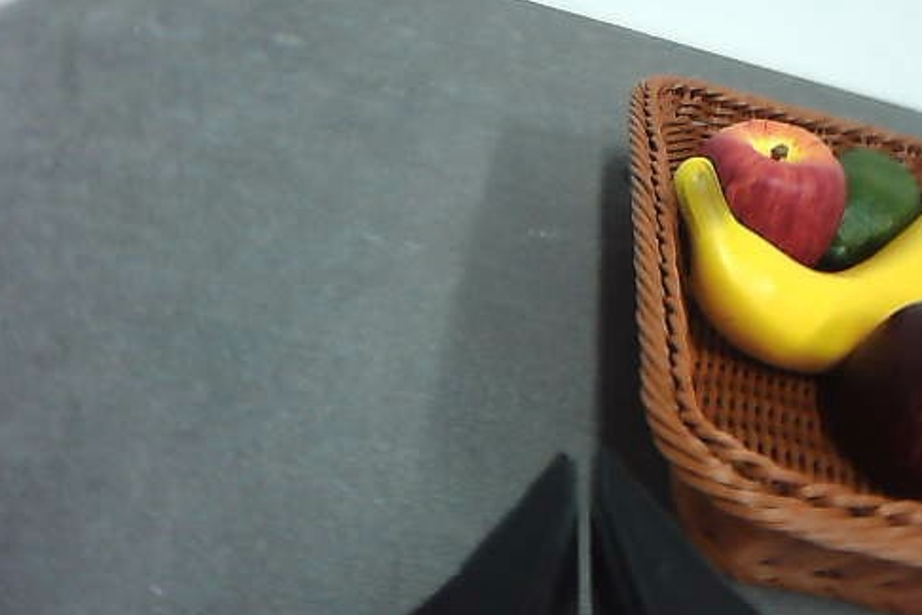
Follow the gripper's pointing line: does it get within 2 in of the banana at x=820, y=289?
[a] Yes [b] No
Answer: [b] No
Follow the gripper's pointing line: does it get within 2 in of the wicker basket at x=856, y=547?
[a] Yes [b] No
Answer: [b] No
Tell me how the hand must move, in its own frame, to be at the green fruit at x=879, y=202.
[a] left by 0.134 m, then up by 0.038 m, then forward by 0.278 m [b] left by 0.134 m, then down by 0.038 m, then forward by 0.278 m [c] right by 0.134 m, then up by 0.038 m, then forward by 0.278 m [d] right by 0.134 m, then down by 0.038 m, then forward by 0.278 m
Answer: [d] right by 0.134 m, then down by 0.038 m, then forward by 0.278 m
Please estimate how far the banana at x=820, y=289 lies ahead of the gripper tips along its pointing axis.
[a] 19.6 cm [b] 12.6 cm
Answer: [a] 19.6 cm
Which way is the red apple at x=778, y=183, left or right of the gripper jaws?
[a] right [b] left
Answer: [a] right
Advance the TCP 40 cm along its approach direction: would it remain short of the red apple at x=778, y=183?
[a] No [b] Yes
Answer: [a] No
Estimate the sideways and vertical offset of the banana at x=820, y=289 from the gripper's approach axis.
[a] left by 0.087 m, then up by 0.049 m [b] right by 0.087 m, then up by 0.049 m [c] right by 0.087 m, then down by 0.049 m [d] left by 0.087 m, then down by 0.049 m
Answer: [c] right by 0.087 m, then down by 0.049 m
